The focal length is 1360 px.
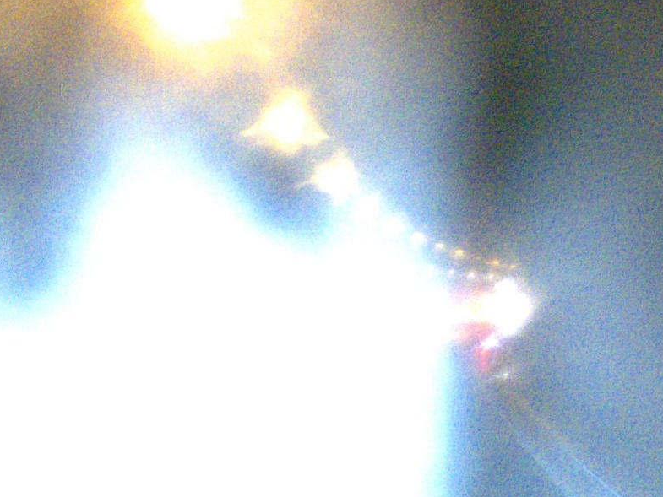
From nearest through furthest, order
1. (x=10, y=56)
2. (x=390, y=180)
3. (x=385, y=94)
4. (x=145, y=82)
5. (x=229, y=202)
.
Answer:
(x=10, y=56) < (x=145, y=82) < (x=385, y=94) < (x=390, y=180) < (x=229, y=202)

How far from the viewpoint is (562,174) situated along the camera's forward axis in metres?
26.6

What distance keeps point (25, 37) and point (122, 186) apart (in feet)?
43.2

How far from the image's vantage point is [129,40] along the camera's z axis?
63.4ft

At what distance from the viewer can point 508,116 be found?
2611cm

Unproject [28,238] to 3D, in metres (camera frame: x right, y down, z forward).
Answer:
(-5.72, -0.17, 26.10)

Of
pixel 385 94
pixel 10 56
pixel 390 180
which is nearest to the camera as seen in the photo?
pixel 10 56

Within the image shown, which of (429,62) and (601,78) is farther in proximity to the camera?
(429,62)

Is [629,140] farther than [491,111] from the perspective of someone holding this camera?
No

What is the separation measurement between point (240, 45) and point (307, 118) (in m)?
7.40

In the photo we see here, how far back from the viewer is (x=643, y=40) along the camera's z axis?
15.5 m

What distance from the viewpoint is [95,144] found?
1118 inches

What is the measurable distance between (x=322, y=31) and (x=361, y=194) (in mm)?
24503

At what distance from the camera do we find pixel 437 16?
1741cm

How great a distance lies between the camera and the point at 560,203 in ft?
93.1

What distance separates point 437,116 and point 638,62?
1084cm

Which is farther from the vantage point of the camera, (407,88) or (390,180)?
(390,180)

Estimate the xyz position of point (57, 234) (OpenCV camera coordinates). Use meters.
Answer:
(-5.54, -0.25, 28.04)

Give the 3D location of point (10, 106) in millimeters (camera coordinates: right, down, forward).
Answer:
(-5312, -2231, 23009)

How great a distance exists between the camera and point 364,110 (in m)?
26.4

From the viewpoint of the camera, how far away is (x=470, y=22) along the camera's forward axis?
58.2ft

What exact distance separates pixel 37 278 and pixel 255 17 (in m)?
10.9

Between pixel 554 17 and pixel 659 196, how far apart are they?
102 inches
